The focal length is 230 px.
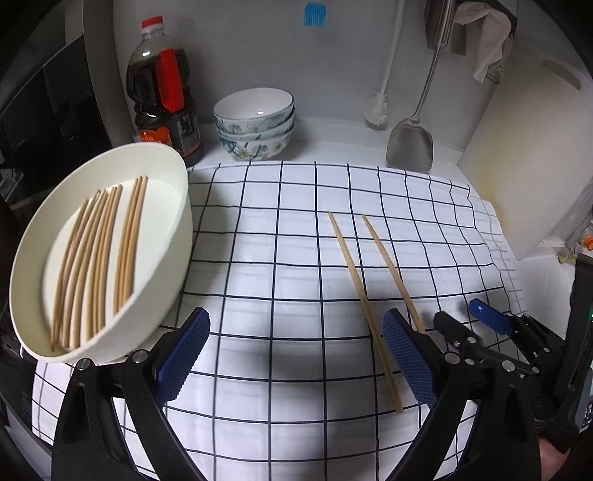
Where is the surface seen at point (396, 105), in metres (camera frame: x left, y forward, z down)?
(-0.181, 0.327, -0.259)

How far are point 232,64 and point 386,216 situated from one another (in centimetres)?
33.9

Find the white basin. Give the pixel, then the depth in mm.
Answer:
(185,207), 172 mm

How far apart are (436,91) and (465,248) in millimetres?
299

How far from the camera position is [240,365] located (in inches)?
6.87

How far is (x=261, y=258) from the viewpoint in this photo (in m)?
0.238

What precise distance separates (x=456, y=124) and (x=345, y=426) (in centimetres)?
55.3

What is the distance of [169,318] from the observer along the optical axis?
19.0cm

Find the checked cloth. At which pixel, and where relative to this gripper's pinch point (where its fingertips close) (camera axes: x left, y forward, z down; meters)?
[278, 237], offset (0.020, 0.125, -0.046)

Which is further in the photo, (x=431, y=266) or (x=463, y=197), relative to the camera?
(x=463, y=197)

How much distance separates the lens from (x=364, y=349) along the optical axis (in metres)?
0.191

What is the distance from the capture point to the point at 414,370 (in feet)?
0.233

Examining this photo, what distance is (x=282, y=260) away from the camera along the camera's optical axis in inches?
9.41

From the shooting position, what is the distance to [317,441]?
0.139m

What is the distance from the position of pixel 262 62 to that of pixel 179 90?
0.143 metres

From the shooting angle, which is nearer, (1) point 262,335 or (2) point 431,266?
(1) point 262,335

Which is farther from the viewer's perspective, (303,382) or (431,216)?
(431,216)

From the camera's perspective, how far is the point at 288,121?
0.278 metres

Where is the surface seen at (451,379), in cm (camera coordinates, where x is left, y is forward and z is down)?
(-5.2, 5.4, 4.5)
